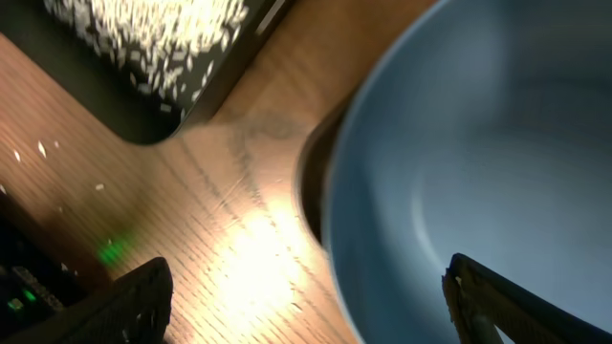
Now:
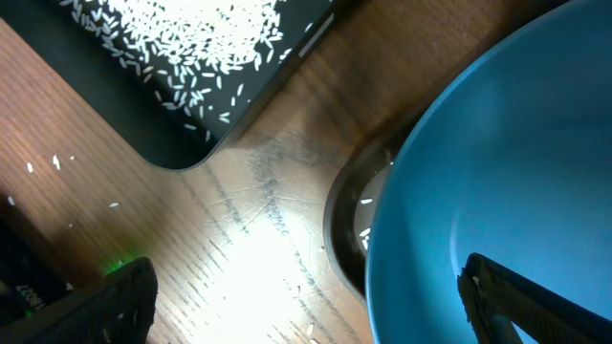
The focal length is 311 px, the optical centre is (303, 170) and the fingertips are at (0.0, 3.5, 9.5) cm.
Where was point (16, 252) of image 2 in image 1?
[12, 238]
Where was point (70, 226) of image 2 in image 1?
[60, 211]
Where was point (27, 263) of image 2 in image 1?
[22, 246]
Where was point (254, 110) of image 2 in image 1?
[223, 87]
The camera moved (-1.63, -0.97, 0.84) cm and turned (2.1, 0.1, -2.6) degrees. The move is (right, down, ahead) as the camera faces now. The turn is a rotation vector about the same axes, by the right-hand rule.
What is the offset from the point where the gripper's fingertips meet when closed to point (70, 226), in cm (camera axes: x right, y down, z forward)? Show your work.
In image 1: (60, 211)
Lens distortion: small
Corrected for the turn = (60, 211) rotated by (-2.1, -0.1, 2.6) degrees = (56, 212)
Disparity in x = 56 - 70 = -14 px
Pixels from centre = 56 - 303 = -247 px
Depth = (focal length · move right - pixels from centre · move ahead) / disparity = (311 · (-1.63) - (-247) · 0.84) / (-14) = (-506.93 - (-207.48)) / (-14) = -299.45 / (-14) = 21.4 cm
Right of the camera ≈ -16.2 cm
Down from the camera ≈ 3.9 cm
From the fingertips = (right, down, depth) - fingertips = (-16.2, 3.9, 21.4) - (0.0, 3.5, 9.5) = (-16.2, 0.4, 11.9) cm
Between the fingers? no
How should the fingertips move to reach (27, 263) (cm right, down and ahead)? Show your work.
In image 1: (22, 246)
Lens distortion: small
Corrected for the turn = (22, 246) rotated by (-2.1, -0.1, 2.6) degrees = (15, 245)
Disparity in y = 245 - 263 = -18 px
Pixels from centre = 245 - 170 = 75 px
Depth = (focal length · move down - pixels from centre · move ahead) / disparity = (311 · (-0.97) - 75 · 0.84) / (-18) = (-301.67 - 63) / (-18) = -364.67 / (-18) = 20.3 cm
Right of the camera ≈ -18.2 cm
Down from the camera ≈ 6.1 cm
From the fingertips = (right, down, depth) - fingertips = (-18.2, 6.1, 20.3) - (0.0, 3.5, 9.5) = (-18.2, 2.6, 10.8) cm
Between the fingers? no
